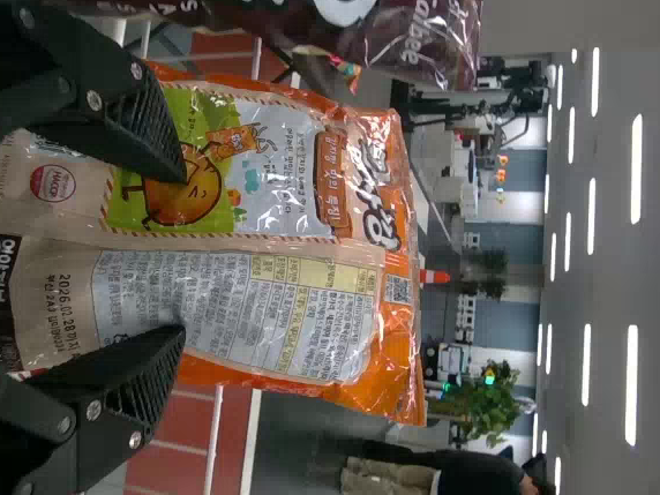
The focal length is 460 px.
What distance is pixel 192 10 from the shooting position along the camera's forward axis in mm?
208

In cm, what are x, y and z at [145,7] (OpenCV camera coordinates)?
(-8.1, -10.6, 20.4)

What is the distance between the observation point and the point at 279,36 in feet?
0.699

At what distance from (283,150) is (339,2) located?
0.085 meters

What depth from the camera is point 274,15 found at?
20.1 centimetres

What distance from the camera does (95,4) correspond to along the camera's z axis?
205 millimetres

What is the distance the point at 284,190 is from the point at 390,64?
0.096m

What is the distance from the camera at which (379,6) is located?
0.674 feet

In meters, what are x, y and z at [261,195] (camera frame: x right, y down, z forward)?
(-0.024, -0.018, 0.159)

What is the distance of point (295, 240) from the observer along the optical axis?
159mm

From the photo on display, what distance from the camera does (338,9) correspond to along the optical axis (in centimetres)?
20.2

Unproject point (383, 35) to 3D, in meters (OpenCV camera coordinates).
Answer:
(0.025, -0.098, 0.209)

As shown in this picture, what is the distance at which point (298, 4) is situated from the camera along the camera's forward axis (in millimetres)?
199

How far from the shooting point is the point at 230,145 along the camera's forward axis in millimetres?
162

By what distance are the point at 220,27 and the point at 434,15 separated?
0.101m
